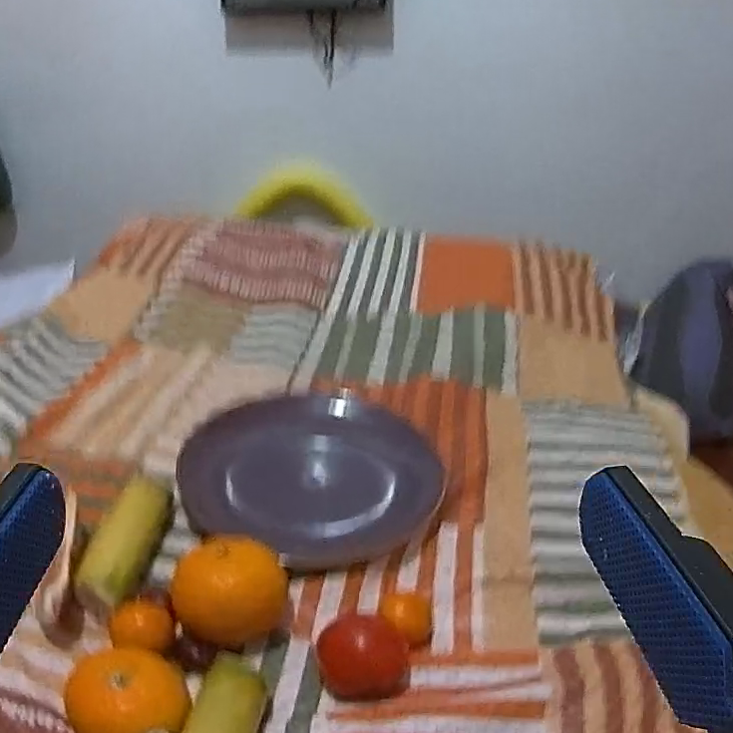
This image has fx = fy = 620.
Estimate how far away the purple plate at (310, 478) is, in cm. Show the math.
Actual size ≈ 19.3 cm
Edge pixels: (175, 488), (445, 474)
Size in the image = √((445 − 175)² + (488 − 474)²) = 270 px
Depth = focal length × actual size ÷ size in the image = 620 × 19.3 ÷ 270 = 44.3 cm
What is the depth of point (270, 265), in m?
0.776
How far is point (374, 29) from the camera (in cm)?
137.9
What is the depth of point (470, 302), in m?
0.675
